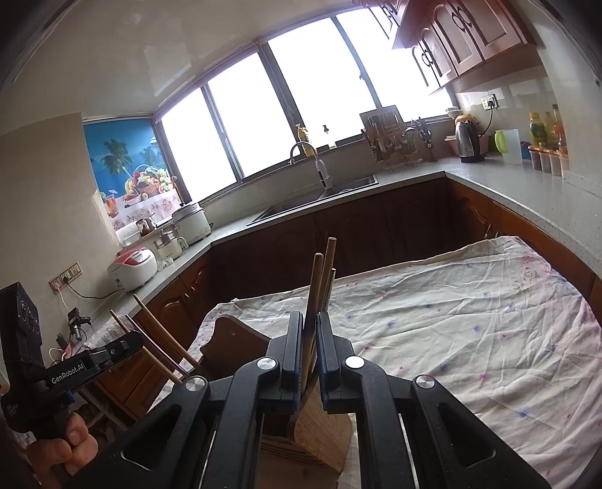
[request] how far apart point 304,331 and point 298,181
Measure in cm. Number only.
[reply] 166.6
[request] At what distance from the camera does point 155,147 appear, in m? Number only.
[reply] 1.784
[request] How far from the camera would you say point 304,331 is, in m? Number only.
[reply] 0.122
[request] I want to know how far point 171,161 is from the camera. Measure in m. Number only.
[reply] 1.959
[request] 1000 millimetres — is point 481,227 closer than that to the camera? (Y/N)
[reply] Y
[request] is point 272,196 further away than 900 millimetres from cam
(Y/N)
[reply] Y
